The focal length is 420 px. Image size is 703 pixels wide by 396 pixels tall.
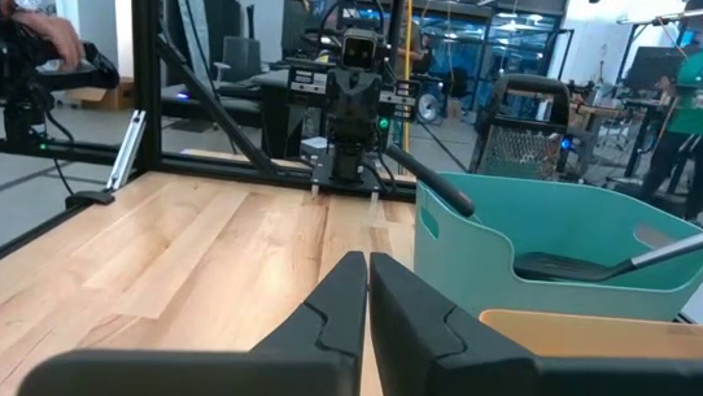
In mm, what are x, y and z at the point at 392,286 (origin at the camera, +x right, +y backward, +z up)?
(8, -84, -17)

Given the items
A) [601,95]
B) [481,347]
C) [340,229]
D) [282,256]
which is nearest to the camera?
[481,347]

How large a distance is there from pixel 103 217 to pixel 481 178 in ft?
1.63

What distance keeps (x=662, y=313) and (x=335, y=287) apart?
44.6 cm

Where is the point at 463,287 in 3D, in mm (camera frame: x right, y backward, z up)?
(102, -390, -82)

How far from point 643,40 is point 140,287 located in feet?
20.63

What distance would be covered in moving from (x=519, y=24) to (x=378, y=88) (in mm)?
5779

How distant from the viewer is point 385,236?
61.2cm

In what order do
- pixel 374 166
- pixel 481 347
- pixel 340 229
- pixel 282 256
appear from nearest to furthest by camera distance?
pixel 481 347 → pixel 282 256 → pixel 340 229 → pixel 374 166

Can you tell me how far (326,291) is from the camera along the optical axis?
79 millimetres

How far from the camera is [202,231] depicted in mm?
552

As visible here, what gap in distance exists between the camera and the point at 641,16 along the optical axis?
16.919ft

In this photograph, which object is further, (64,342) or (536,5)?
(536,5)

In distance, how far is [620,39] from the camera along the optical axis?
5.19 metres

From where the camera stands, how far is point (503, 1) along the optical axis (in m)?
5.54

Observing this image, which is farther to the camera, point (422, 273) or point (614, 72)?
point (614, 72)

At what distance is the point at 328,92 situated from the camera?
0.57 metres

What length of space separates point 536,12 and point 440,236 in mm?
6041

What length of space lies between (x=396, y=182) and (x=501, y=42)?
18.061 feet

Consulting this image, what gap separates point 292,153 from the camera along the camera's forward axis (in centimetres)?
133.8

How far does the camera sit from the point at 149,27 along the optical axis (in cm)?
67.1

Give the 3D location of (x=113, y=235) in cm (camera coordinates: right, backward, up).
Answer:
(-29.6, -50.7, -4.7)

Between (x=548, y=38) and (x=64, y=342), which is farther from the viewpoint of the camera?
(x=548, y=38)
